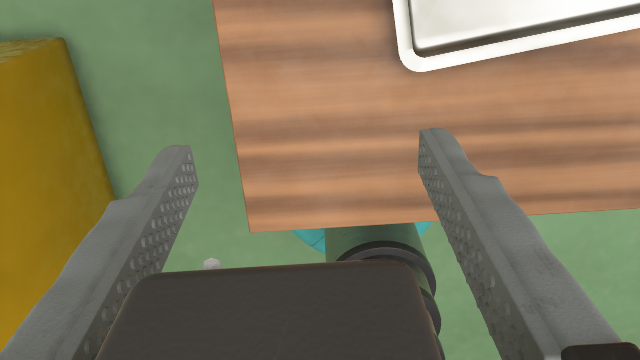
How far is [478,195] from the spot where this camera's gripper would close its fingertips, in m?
0.068

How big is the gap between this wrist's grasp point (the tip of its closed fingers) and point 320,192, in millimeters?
279

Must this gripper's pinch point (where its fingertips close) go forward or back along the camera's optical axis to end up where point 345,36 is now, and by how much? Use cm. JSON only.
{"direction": "forward", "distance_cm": 20.9}

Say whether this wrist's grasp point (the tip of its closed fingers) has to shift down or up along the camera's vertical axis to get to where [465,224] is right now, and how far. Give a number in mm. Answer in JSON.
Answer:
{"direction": "down", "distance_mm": 19}

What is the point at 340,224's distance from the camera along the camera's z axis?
1.525 feet

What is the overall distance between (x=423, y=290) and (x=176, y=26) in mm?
878

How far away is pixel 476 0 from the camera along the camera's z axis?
0.363m

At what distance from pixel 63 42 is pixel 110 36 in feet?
0.362

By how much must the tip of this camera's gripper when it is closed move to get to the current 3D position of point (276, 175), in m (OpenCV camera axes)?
(-0.036, 0.004, 0.268)

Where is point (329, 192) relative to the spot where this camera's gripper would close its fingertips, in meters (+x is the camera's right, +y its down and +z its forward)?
(0.014, 0.020, 0.278)

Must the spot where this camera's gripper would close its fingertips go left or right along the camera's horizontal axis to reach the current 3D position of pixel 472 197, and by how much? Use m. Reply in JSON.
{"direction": "right", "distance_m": 0.045}

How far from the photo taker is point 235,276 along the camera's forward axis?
0.161ft

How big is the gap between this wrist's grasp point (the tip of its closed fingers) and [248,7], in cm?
24.0

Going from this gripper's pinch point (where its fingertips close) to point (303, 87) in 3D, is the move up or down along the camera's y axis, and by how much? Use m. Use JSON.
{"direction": "up", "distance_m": 0.071}

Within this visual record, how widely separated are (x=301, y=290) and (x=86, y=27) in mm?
1266

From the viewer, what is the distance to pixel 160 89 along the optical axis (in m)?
1.192

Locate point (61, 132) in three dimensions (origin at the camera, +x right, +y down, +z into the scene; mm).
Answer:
(-605, -111, 1083)

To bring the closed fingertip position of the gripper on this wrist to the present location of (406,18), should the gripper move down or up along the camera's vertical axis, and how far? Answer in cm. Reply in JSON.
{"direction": "up", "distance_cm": 11.6}

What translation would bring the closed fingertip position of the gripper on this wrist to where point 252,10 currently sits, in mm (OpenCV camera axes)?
(-48, -126, 198)

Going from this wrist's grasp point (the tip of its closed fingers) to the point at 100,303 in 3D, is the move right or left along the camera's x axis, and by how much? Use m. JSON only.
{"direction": "left", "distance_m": 0.040}
